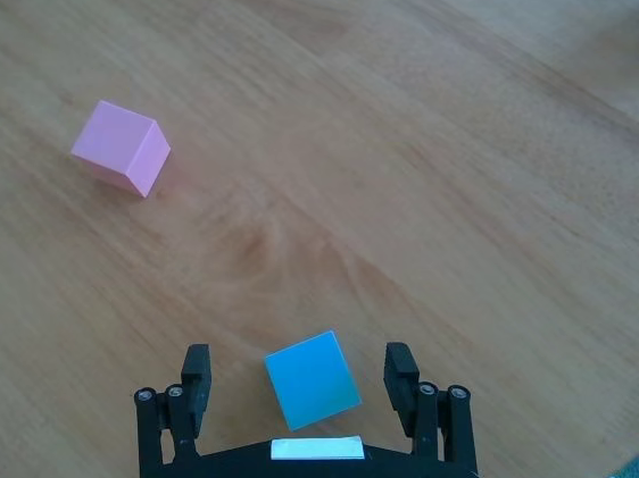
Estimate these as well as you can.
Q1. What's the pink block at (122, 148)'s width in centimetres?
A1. About 4.1 centimeters, judging by the image.

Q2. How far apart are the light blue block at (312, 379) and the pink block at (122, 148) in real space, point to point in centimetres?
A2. 13.2 centimeters or so.

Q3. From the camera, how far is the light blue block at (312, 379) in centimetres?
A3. It's about 17.5 centimeters away.

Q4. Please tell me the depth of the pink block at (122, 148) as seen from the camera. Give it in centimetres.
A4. The camera is 20.4 centimeters from the pink block at (122, 148).

